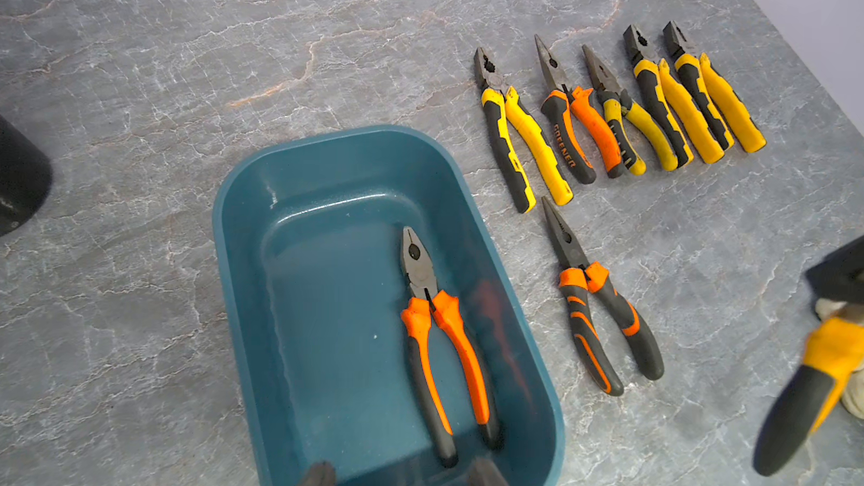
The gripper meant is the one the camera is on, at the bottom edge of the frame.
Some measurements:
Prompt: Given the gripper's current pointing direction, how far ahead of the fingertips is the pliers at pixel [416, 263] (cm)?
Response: 20.2

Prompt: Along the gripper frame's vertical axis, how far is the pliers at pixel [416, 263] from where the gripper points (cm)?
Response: 3.5 down

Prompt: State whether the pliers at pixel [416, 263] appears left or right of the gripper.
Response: right

